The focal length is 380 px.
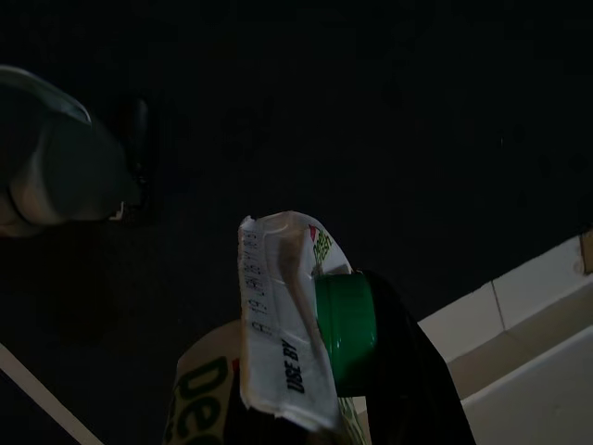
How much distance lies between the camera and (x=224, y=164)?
0.609 meters

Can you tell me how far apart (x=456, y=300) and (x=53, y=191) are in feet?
2.344

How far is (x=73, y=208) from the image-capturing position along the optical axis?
0.266 m

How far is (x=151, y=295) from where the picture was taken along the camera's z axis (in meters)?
0.626

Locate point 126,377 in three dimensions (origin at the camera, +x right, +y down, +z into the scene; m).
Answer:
(-0.294, 0.275, 0.645)

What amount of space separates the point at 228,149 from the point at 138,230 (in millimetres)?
195

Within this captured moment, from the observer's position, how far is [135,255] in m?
0.611

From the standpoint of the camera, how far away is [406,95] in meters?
0.645

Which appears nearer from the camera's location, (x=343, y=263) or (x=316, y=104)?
(x=343, y=263)

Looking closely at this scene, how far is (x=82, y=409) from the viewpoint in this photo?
2.114 feet

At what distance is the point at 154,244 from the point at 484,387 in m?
0.659

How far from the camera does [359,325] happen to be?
0.230 ft

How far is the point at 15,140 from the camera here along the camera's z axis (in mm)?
218

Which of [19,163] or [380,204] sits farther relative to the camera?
[380,204]

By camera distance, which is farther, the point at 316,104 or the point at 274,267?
the point at 316,104

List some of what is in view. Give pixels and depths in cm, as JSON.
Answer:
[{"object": "carton", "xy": [277, 324], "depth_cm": 6.4}, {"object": "green screw cap", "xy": [345, 329], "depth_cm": 7.0}]

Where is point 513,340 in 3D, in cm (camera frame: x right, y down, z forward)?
(44.7, 25.2, 77.0)

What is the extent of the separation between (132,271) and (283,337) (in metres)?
0.617
